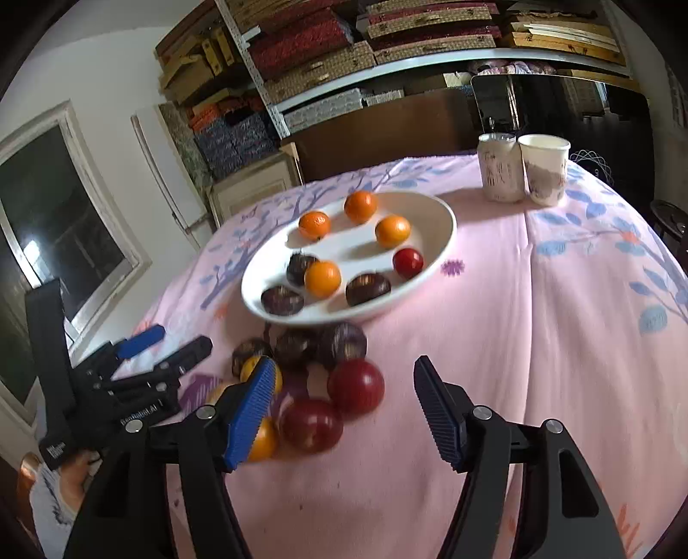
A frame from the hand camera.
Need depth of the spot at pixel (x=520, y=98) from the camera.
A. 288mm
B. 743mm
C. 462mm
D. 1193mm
D
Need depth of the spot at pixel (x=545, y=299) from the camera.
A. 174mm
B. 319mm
A
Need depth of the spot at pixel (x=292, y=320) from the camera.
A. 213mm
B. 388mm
A
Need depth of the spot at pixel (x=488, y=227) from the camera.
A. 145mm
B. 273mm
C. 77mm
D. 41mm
B
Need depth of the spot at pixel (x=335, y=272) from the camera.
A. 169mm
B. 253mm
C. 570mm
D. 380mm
B
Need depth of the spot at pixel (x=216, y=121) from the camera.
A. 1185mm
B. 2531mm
A
